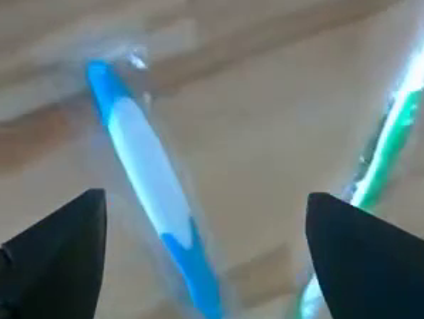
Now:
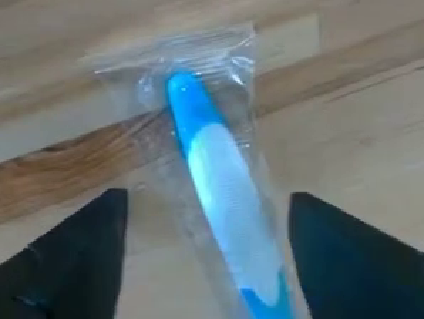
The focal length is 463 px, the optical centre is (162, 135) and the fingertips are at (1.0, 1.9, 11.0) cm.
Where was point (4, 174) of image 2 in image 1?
out of view
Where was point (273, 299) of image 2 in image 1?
[188, 243]
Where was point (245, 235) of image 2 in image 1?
[159, 188]
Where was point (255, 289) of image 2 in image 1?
[173, 234]
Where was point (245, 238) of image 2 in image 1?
[159, 191]
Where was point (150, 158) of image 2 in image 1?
[79, 127]
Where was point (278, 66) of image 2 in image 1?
[166, 57]
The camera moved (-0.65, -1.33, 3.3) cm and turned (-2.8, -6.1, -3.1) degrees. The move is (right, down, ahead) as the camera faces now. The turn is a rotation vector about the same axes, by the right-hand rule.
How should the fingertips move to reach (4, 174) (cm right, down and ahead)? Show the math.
Match in image 1: out of view, so can't triangulate
Depth ≈ 9.2 cm
Right of the camera = (x − centre x) × depth / focal length = (4 − 162) × 9.2 / 463 = -3.1 cm
Down from the camera = (y − centre y) × depth / focal length = (174 − 135) × 9.2 / 463 = 0.8 cm
From the fingertips = (right, down, depth) − fingertips = (-3.1, 0.8, 9.2) − (1.0, 1.9, 11.0) = (-4.1, -1.1, -1.8) cm
If I closed now, would that point be between the fingertips? maybe
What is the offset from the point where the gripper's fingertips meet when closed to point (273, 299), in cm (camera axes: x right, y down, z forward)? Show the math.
Match in image 1: (188, 243)
Lens distortion: small
With the camera's turn undone = (188, 243) rotated by (2.8, 6.1, 3.1) degrees = (232, 223)
Parallax in y = 223 − 299 = -76 px
Pixels from centre = 223 − 135 = 88 px
Depth = (focal length × move down − pixels from centre × move ahead) / parallax = (463 × (-1.33) − 88 × 3.3) / (-76) = (-615.79 − 290.4) / (-76) = -906.19 / (-76) = 11.9 cm
Right of the camera = (x − centre x) × depth / focal length = (273 − 162) × 11.9 / 463 = 2.9 cm
Down from the camera = (y − centre y) × depth / focal length = (299 − 135) × 11.9 / 463 = 4.2 cm
From the fingertips = (right, down, depth) − fingertips = (2.9, 4.2, 11.9) − (1.0, 1.9, 11.0) = (1.9, 2.3, 0.9) cm
If I closed now, would that point be between the fingertips? no
